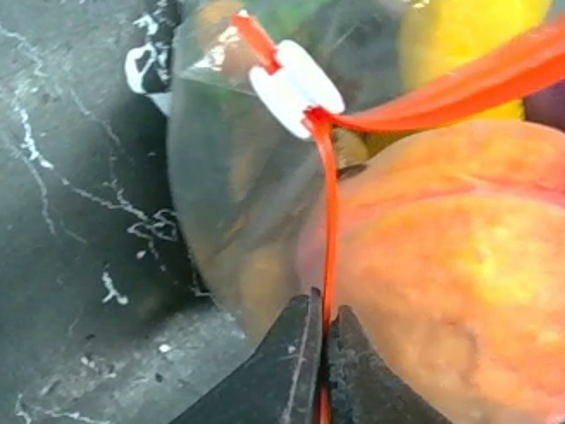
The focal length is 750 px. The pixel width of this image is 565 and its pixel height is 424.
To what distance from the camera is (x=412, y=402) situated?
0.296 ft

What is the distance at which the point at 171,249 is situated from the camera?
1.103 feet

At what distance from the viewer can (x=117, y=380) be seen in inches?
12.76

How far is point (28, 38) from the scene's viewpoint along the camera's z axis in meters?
0.316

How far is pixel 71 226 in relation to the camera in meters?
0.319

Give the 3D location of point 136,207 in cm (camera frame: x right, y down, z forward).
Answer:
(-6.3, -0.2, 33.1)

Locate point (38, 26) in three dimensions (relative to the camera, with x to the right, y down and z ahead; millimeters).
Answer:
(-101, -77, 318)

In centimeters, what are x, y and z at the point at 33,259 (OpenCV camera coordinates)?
(-10.1, 2.0, 31.3)

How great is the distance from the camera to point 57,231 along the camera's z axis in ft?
1.041

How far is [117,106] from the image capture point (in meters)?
0.329

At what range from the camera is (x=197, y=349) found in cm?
33.9

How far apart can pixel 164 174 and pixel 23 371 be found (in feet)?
0.331

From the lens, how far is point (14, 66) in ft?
1.029
